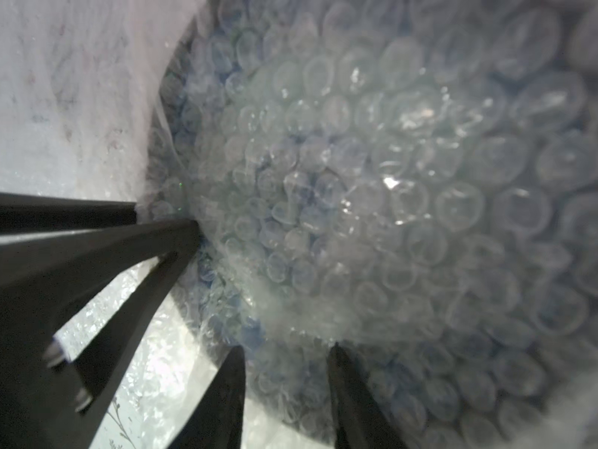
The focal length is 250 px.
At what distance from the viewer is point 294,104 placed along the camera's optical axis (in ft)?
0.293

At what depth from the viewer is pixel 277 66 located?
0.090m

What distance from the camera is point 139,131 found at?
14.0 cm

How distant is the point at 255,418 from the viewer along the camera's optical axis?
0.123 m

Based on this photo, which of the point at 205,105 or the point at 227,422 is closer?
the point at 227,422

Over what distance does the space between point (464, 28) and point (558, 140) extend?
37 millimetres

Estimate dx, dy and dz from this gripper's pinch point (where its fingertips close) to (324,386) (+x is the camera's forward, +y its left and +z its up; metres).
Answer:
(0.010, -0.015, -0.013)

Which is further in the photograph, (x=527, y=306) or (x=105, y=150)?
(x=105, y=150)

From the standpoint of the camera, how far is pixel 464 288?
8.1cm

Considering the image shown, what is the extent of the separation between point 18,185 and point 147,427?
0.228m

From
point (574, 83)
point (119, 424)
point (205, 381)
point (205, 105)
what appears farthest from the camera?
point (119, 424)

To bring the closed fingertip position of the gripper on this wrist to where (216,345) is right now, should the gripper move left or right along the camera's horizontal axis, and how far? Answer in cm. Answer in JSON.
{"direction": "left", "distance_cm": 3.9}

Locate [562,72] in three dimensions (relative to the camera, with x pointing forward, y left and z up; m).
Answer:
(0.065, -0.065, 0.035)

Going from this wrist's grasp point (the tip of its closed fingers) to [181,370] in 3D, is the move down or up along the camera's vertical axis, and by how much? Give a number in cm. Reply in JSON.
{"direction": "down", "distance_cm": 3.2}

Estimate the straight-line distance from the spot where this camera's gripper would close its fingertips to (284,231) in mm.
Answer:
47

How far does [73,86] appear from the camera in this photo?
0.536ft

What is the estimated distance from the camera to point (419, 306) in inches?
3.40

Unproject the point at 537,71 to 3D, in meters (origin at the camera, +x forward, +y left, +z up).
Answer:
(0.067, -0.061, 0.036)

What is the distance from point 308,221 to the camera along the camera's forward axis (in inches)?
3.74

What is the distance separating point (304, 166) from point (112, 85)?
14.2cm

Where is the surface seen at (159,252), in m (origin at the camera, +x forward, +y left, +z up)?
(0.094, 0.054, -0.010)

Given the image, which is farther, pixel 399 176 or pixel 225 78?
pixel 225 78

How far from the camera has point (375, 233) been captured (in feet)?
0.284

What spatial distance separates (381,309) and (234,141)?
8.4cm

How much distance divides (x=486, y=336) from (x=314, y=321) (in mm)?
57

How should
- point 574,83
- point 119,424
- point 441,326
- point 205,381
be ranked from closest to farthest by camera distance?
1. point 574,83
2. point 441,326
3. point 205,381
4. point 119,424

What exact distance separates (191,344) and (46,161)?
7.26 inches
